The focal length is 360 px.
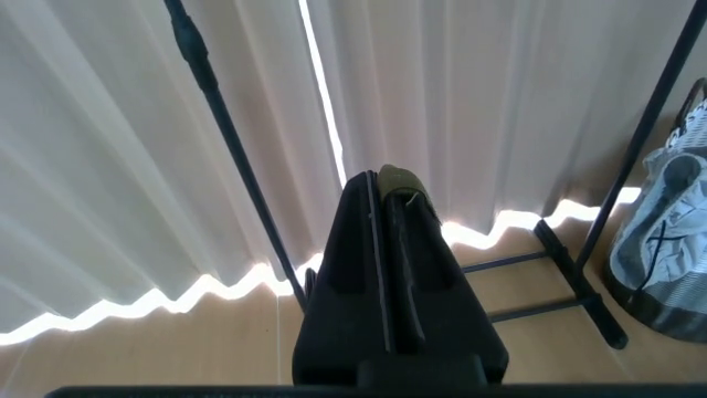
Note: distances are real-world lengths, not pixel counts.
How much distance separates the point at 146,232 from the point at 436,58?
2.774ft

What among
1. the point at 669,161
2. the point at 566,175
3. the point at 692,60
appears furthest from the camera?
the point at 566,175

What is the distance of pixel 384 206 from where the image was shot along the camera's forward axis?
0.366ft

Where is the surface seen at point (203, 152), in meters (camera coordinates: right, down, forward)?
(-0.324, -0.100, 0.818)

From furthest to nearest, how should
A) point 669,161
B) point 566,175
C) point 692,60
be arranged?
point 566,175 → point 692,60 → point 669,161

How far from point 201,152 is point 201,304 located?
0.582 m

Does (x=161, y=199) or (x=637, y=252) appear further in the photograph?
(x=161, y=199)

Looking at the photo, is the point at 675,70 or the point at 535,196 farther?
the point at 535,196

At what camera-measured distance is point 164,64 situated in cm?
67.0

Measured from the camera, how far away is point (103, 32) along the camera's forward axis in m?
0.600

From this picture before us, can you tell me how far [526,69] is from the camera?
0.761 m

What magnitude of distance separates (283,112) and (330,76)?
0.145 m

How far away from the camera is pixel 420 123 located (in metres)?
0.803

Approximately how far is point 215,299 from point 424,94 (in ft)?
2.948

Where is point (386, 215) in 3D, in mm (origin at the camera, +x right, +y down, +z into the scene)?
(11, 6, 109)

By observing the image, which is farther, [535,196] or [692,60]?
[535,196]

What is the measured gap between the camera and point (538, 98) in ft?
2.698

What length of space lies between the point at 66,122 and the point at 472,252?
3.494 feet

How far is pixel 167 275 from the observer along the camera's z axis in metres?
1.091

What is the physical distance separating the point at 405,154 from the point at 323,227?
12.82 inches

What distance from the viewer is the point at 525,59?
2.434ft

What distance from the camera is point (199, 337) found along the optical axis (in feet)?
3.554

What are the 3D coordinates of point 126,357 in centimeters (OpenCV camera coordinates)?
(-66.1, 48.5, 107.6)
